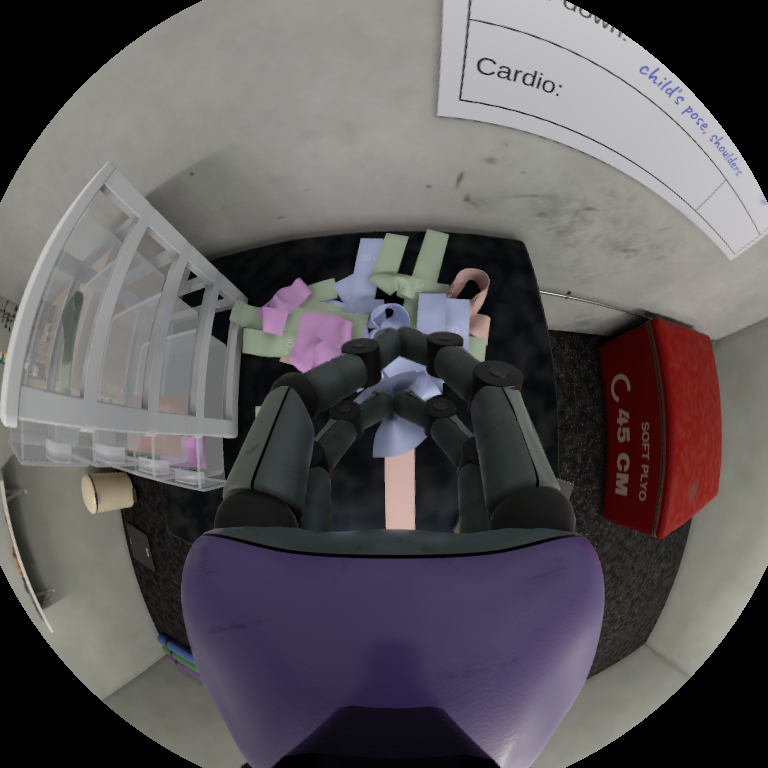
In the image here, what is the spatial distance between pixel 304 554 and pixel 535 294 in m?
0.586

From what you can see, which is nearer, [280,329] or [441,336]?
[441,336]

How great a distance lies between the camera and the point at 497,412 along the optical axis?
0.063 meters

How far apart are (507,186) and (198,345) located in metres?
0.648

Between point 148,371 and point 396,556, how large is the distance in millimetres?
376

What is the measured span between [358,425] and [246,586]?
0.104m

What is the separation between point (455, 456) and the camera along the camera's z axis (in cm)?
10.5

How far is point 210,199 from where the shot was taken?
0.361 metres

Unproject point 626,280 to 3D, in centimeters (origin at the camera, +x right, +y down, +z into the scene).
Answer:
(83.9, -35.8, 54.8)

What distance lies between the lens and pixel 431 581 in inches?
0.98

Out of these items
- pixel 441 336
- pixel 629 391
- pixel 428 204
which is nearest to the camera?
pixel 441 336

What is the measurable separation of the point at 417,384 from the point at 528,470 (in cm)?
11.9

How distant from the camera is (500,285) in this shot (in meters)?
0.464

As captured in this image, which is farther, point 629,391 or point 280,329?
point 629,391

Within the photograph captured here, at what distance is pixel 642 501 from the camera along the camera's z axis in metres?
0.597

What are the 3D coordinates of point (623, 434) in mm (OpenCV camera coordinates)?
(1102, 232, 796)

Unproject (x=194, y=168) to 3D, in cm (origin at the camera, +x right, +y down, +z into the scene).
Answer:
(-36.7, -41.7, 26.8)

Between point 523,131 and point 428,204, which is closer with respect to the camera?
point 523,131

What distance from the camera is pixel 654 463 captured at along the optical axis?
0.577 meters

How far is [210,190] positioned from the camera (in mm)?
337

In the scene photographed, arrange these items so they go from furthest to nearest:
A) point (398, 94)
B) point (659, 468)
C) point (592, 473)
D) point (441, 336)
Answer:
point (592, 473)
point (659, 468)
point (398, 94)
point (441, 336)

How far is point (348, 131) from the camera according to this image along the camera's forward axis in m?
0.271

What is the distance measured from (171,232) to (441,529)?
25.64 inches
